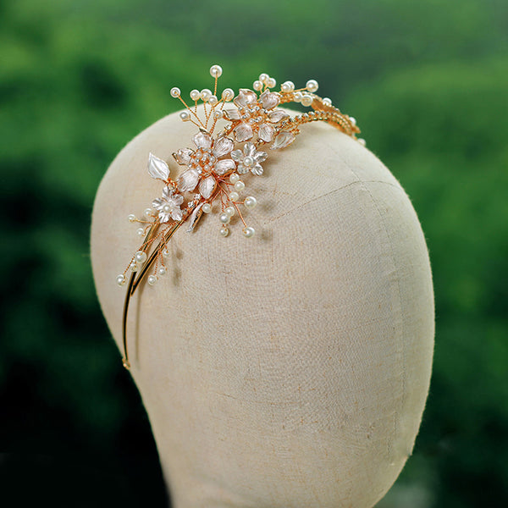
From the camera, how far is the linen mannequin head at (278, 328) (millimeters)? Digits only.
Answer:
415
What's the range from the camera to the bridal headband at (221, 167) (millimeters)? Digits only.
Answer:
426
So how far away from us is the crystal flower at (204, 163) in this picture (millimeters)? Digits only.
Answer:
431
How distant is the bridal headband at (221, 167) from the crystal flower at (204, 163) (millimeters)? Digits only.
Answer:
10
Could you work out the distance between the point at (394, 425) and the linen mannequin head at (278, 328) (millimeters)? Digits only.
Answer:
88
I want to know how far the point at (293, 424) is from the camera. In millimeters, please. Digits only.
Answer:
428
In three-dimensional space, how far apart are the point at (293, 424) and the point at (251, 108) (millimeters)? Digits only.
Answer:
165
